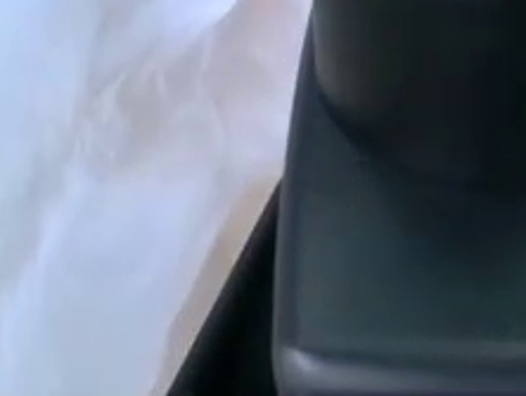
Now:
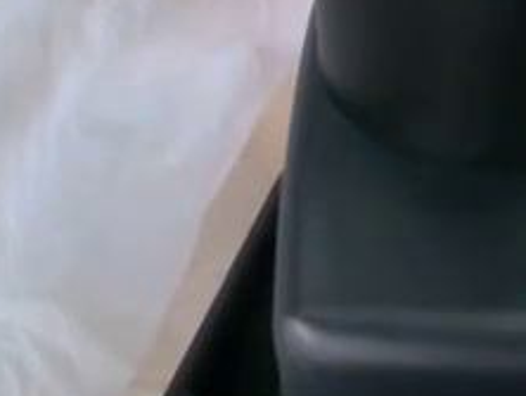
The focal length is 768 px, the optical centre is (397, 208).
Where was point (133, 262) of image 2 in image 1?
[111, 371]
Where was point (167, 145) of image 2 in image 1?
[137, 268]
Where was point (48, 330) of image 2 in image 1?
out of view
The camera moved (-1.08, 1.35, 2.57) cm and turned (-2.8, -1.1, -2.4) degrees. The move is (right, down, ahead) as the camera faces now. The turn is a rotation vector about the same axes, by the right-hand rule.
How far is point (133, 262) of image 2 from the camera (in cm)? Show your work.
Match in image 1: (111, 371)
Lens distortion: small
Corrected for the turn = (111, 371) rotated by (2.8, 1.1, 2.4) degrees = (124, 320)
Disparity in y = 320 - 262 = 58 px
Pixels from centre = 320 - 208 = 112 px
Depth = (focal length * move down - pixels from centre * move ahead) / disparity = (768 * 1.35 - 112 * 2.57) / 58 = (1036.8 - 287.84) / 58 = 748.96 / 58 = 12.9 cm
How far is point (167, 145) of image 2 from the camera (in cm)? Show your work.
Match in image 1: (137, 268)
Lens distortion: small
Corrected for the turn = (137, 268) rotated by (2.8, 1.1, 2.4) degrees = (152, 220)
Disparity in y = 220 - 145 = 75 px
Pixels from centre = 220 - 208 = 12 px
Depth = (focal length * move down - pixels from centre * move ahead) / disparity = (768 * 1.35 - 12 * 2.57) / 75 = (1036.8 - 30.84) / 75 = 1005.96 / 75 = 13.4 cm
